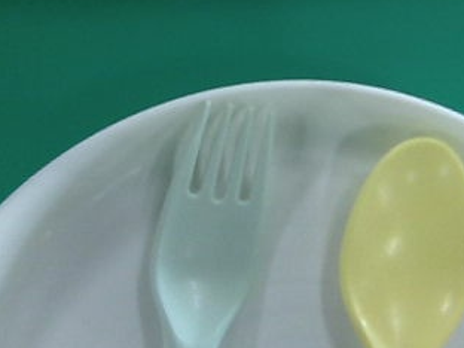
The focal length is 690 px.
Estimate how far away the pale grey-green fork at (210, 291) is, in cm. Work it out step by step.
Real size ≈ 2.3 cm
Edges: (151, 280), (246, 298)
Size in pixels = √((246 - 151)² + (298 - 280)²) = 97 px
Distance = focal length × real size / size in pixels = 690 × 2.3 / 97 = 16.4 cm
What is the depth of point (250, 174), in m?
0.17
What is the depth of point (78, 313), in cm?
17.2
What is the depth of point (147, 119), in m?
0.16
